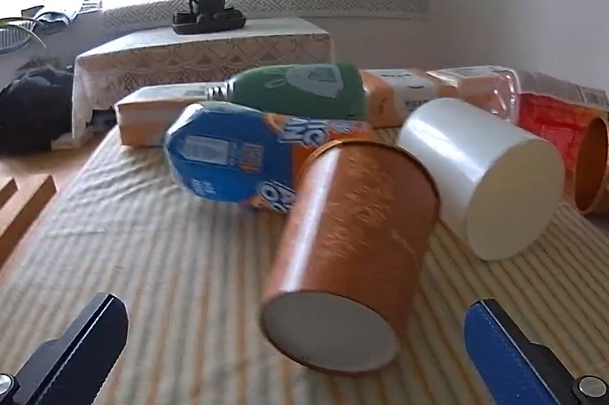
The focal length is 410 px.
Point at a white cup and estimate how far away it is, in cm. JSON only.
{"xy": [483, 176], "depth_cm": 18.0}
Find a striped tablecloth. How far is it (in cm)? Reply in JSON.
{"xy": [176, 321], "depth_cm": 17.5}
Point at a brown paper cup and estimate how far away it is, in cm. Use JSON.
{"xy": [350, 249], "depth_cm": 13.6}
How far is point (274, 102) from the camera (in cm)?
29.4
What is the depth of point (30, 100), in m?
1.113
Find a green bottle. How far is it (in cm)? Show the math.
Pixel: (301, 90)
Endpoints: (217, 89), (366, 92)
Apparent size = sqrt((366 - 217)**2 + (92 - 89)**2) = 149 px
True size ~ 11.7 cm
Distance from the camera = focal length * true size / apparent size = 410 * 11.7 / 149 = 32.2 cm
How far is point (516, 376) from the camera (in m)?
0.075
